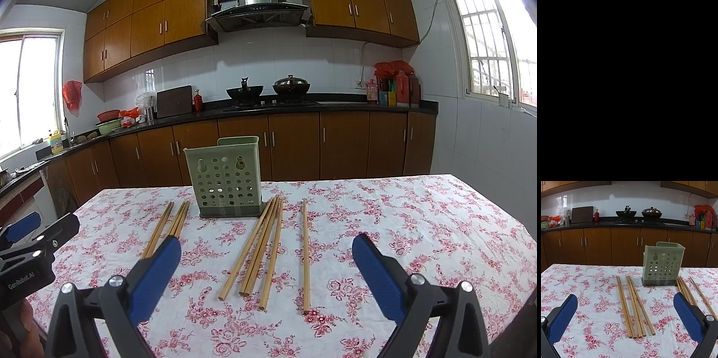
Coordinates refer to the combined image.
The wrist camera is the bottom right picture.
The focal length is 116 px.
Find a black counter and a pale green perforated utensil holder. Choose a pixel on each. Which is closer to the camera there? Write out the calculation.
Black counter: pixel (626, 226), depth ≈ 142.9 cm
Pale green perforated utensil holder: pixel (662, 264), depth ≈ 35.9 cm
Comparison: 35.9 < 142.9
Closer: pale green perforated utensil holder
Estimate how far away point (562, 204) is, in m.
1.80
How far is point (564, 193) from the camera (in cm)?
172.4
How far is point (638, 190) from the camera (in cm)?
173.5
